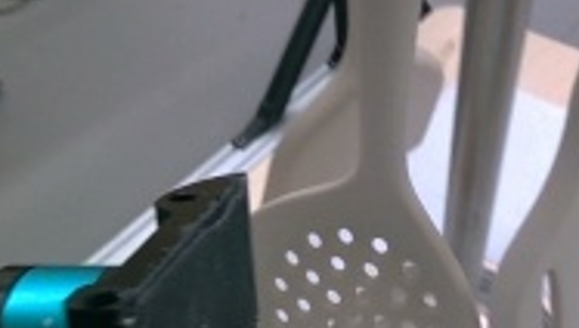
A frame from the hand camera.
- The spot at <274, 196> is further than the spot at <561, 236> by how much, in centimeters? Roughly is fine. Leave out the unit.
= 9
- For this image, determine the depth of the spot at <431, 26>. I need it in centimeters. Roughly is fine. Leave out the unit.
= 58
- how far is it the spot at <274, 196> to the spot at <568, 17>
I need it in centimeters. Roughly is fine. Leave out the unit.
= 160
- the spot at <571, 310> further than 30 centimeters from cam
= no
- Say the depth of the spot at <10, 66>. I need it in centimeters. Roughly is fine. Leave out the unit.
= 164
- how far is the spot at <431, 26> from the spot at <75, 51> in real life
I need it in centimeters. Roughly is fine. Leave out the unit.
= 125
